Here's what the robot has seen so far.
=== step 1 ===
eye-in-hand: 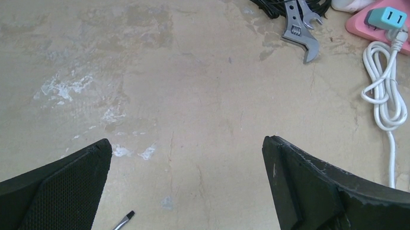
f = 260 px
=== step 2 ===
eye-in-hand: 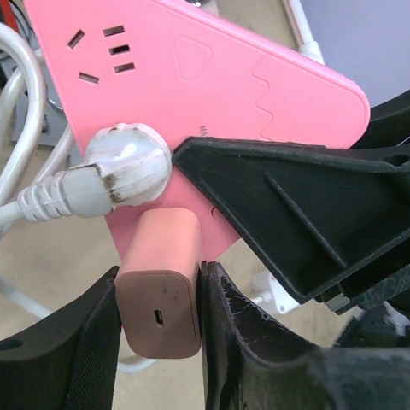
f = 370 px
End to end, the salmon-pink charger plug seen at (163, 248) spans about 57 millimetres.
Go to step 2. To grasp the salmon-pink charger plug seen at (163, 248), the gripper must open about 27 millimetres.
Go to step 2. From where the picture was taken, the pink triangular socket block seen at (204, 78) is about 132 millimetres away.
